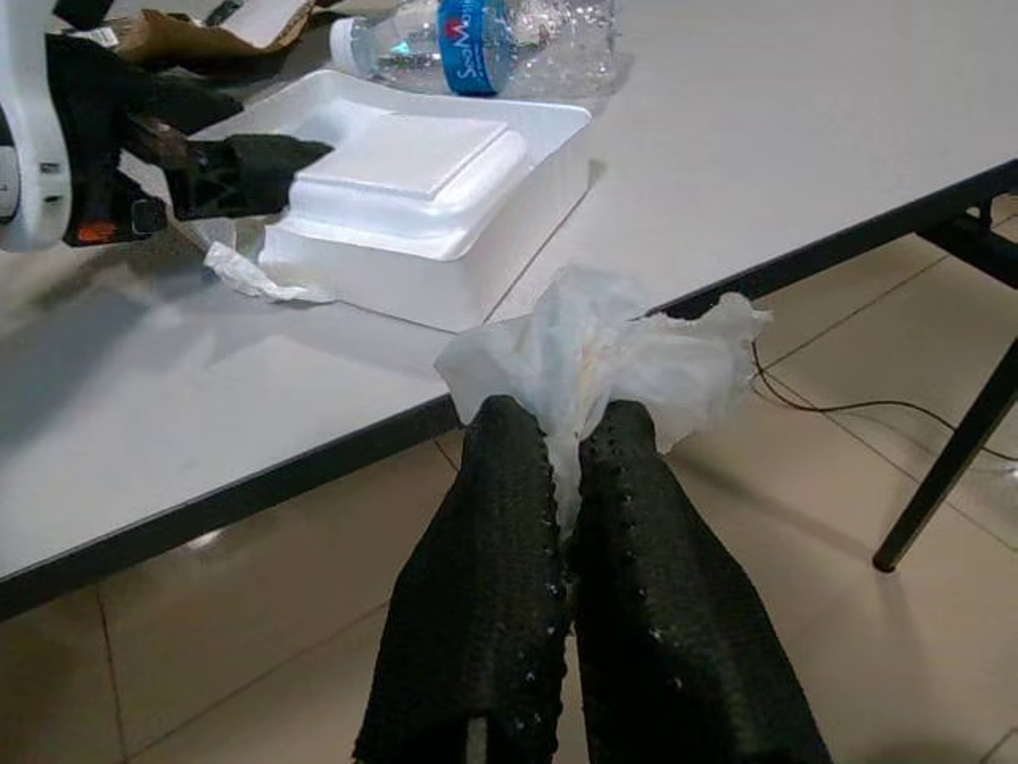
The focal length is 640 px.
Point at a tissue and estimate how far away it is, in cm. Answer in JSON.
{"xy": [613, 358], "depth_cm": 9.0}
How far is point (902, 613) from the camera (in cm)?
81.1
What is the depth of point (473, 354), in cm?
9.5
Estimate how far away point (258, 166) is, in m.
0.232
